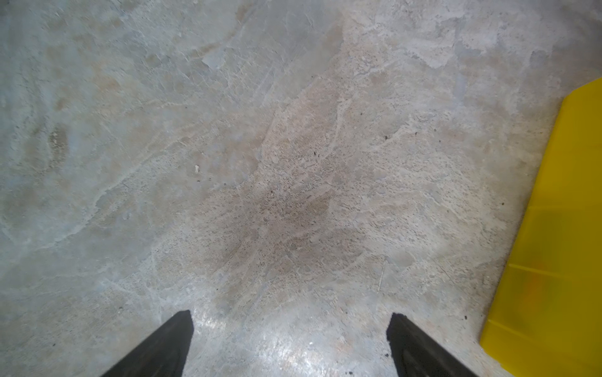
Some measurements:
Compute the distance along the gripper's forward axis from the finger tips to the yellow bin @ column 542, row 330.
1. 3.2 cm
2. 1.8 cm
Answer: 2
sideways move needed to align with the yellow bin?
1. 15.5 cm left
2. 15.5 cm right
Answer: 2
